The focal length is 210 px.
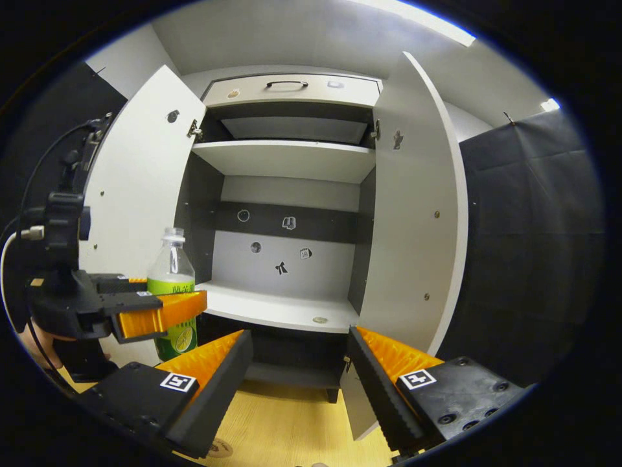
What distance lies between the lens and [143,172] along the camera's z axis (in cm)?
29.0

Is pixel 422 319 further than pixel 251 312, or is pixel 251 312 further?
pixel 251 312

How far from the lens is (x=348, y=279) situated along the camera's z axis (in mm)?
651

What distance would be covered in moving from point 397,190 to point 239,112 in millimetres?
516

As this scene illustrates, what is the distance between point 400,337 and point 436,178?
8.87 inches

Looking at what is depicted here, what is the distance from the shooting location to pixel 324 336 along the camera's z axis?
660mm

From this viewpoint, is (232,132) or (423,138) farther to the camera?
(232,132)

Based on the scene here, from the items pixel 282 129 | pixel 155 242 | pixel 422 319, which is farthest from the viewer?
pixel 282 129

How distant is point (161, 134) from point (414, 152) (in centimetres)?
48.1

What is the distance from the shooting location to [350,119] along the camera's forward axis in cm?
51.7

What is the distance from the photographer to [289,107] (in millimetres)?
477

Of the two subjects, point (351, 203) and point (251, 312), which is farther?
point (351, 203)

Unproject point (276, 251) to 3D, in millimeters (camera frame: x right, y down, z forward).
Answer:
(-112, 68, 661)

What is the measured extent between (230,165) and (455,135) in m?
0.603

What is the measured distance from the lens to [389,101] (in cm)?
32.3

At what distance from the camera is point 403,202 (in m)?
0.287

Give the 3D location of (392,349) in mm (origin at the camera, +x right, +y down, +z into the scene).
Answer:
(51, 78, 99)

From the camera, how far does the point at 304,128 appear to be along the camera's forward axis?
60.4 cm

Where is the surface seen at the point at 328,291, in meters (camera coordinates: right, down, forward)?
(0.058, 0.214, 0.649)

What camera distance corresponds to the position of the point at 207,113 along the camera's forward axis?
46.4 cm

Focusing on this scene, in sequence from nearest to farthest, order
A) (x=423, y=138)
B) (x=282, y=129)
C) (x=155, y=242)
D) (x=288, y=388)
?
(x=423, y=138)
(x=155, y=242)
(x=288, y=388)
(x=282, y=129)

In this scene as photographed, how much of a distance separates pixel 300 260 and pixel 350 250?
0.166 meters

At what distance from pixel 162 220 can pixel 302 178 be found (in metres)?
0.464
